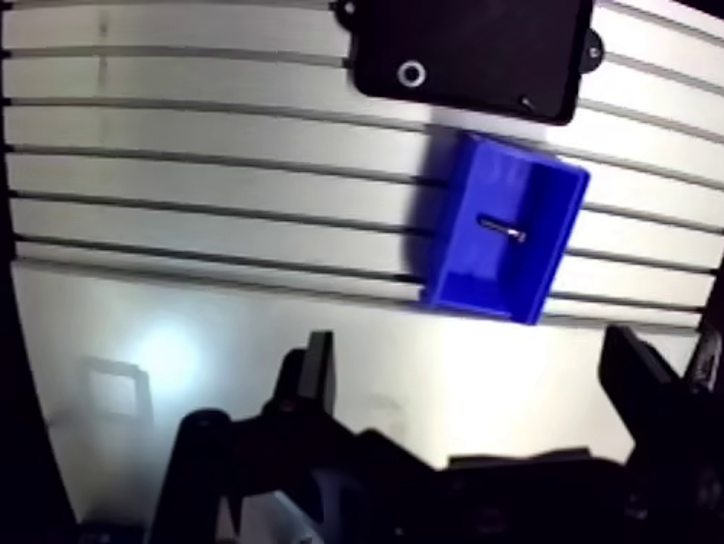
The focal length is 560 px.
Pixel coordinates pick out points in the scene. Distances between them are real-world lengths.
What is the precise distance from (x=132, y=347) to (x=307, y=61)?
1.163 feet

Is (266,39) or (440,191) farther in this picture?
(440,191)

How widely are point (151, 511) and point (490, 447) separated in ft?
1.538

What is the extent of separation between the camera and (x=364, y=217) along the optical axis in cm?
52.1

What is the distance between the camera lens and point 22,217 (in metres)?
0.519

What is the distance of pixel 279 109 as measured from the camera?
0.483m

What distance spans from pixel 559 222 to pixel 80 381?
555 mm

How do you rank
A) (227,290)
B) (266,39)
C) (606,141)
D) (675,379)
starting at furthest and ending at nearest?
(227,290)
(606,141)
(266,39)
(675,379)

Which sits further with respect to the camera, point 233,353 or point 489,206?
point 233,353

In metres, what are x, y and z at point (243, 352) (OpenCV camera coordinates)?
(-0.125, 0.084, 0.573)

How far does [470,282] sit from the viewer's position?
538 mm

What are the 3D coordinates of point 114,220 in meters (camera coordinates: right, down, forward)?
(-0.250, -0.052, 0.521)

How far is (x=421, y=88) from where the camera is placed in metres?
0.467

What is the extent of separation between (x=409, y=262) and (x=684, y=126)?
32.0cm

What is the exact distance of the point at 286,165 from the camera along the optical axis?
0.506 metres

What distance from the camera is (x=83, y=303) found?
549 mm

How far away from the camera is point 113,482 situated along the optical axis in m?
0.663

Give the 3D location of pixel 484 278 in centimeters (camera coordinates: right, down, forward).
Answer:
(12.3, 0.6, 54.6)

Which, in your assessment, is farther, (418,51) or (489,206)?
(489,206)

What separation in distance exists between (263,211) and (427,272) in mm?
166

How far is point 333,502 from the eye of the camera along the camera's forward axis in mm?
105

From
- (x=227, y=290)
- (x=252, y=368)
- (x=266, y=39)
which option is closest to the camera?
(x=266, y=39)

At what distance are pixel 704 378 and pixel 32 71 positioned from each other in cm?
82.8
